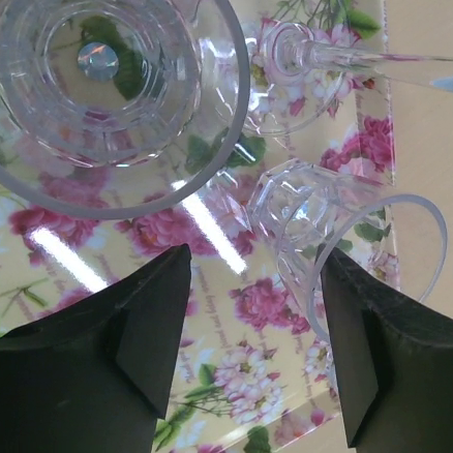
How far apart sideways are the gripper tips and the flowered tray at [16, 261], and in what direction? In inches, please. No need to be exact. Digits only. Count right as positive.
-4

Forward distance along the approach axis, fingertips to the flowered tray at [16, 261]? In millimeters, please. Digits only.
5

